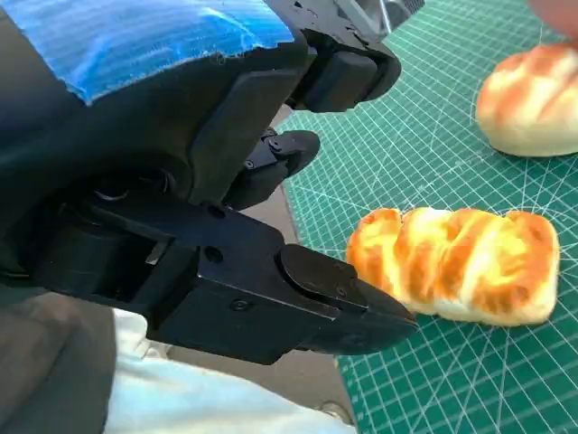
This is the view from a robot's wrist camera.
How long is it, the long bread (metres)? 0.103
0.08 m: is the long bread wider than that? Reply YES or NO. NO
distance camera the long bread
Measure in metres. 0.169
